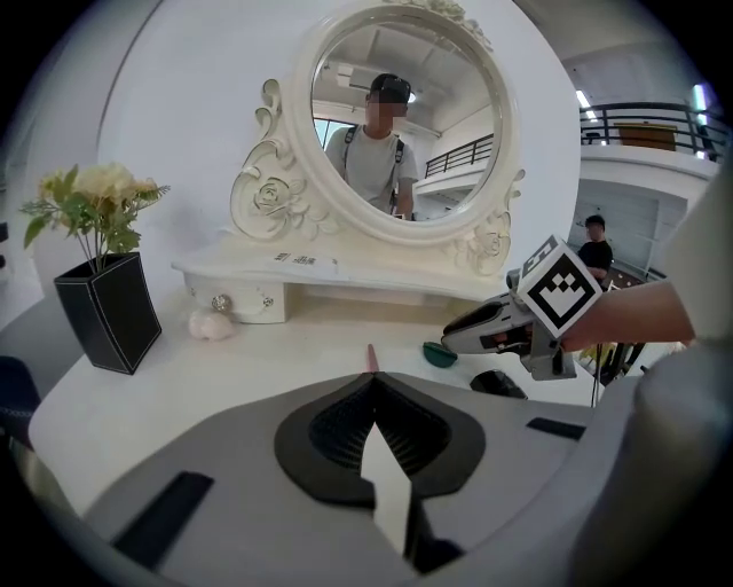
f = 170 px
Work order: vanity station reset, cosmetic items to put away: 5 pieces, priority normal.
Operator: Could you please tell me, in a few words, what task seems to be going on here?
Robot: handling small items on a vanity table
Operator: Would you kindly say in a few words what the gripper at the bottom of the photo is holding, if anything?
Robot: nothing clearly visible
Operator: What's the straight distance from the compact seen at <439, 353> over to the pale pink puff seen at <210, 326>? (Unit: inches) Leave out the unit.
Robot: 12.6
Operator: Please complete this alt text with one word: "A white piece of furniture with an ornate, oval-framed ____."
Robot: mirror
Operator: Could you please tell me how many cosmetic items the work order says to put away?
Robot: 5 pieces
